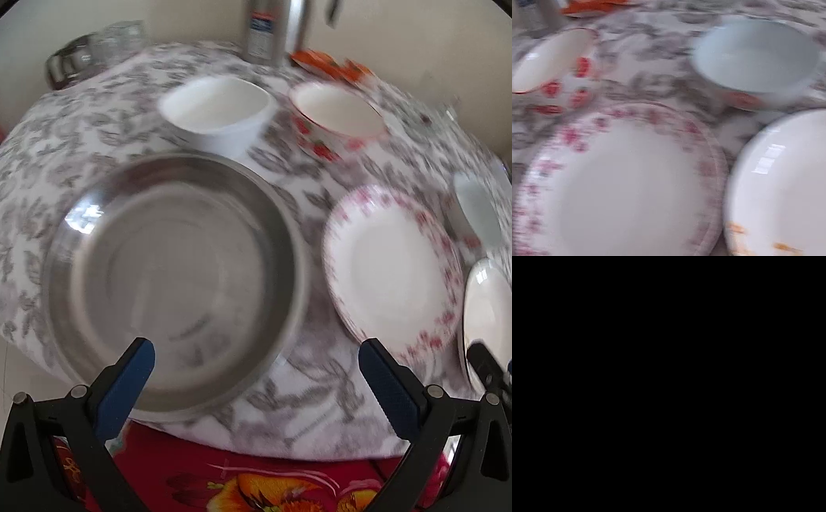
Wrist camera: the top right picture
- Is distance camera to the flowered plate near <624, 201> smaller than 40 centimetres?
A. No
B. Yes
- B
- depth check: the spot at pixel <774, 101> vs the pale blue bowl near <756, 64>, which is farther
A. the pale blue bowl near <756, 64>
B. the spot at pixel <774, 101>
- A
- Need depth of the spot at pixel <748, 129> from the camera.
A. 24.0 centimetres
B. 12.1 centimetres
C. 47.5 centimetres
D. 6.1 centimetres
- A
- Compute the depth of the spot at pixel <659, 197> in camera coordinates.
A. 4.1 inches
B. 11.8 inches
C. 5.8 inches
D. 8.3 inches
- D
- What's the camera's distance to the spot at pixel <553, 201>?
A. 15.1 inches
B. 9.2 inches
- B
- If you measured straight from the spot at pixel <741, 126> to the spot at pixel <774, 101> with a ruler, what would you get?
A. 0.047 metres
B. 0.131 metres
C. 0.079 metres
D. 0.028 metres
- A
